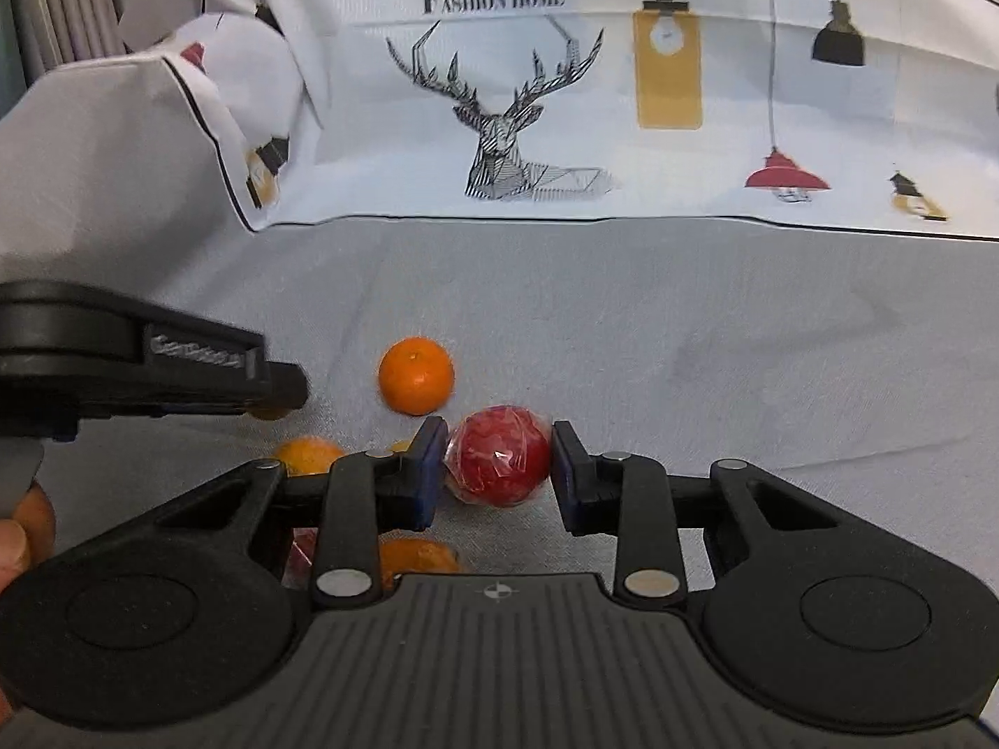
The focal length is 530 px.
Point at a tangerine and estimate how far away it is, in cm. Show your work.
Location: (417, 372)
Opposite edges: (381, 394), (450, 359)
Span in the image = √((450 − 381)² + (394 − 359)²) = 77 px
Actual span ≈ 3.8 cm
Distance = focal length × actual span / span in the image = 530 × 3.8 / 77 = 26.2 cm
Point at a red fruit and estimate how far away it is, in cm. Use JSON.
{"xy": [498, 453], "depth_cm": 12.8}
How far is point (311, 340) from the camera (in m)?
0.30
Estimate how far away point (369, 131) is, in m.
0.46
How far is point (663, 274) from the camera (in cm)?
32.0
